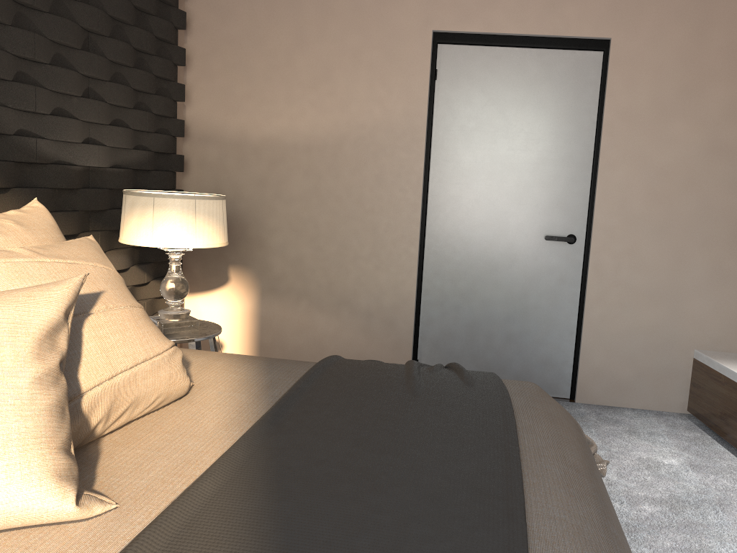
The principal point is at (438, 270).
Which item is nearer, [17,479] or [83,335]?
[17,479]

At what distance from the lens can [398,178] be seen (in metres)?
3.72

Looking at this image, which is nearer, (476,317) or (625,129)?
(625,129)

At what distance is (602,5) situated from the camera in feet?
11.4

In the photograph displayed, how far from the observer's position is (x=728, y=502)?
8.62 feet

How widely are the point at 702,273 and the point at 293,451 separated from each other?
2.92 m

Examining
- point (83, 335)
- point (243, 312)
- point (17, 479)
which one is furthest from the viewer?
point (243, 312)

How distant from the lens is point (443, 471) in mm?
1307

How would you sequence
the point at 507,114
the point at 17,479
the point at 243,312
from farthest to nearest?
the point at 243,312 → the point at 507,114 → the point at 17,479

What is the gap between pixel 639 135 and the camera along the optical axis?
355 cm

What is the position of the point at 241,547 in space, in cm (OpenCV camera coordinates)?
(-31, 43, 98)

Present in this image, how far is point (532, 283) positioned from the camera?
376 centimetres

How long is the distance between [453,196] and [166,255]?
1.67 meters

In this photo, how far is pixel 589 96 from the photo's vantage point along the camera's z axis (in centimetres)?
360

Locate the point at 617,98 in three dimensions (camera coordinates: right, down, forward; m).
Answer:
(1.00, -0.96, 3.53)

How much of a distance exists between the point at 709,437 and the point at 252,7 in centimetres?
350

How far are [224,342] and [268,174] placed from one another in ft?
3.56

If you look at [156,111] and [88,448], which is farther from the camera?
[156,111]

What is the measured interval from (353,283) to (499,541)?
2839 millimetres

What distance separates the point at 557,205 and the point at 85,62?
248cm

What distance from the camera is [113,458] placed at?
129 centimetres

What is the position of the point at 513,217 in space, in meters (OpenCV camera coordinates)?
(0.44, -0.31, 3.73)

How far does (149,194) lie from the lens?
105 inches
